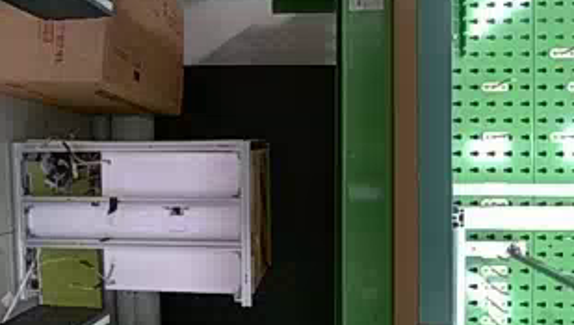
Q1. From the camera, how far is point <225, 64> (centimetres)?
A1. 138.5 centimetres.

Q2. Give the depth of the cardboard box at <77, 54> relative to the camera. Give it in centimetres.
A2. 76.2 centimetres.

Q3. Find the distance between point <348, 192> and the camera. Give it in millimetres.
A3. 477 millimetres.

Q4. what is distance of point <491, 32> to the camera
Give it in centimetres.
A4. 117.2 centimetres.

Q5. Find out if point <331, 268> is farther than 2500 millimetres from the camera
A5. Nope.

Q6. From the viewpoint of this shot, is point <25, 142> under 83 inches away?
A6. Yep.

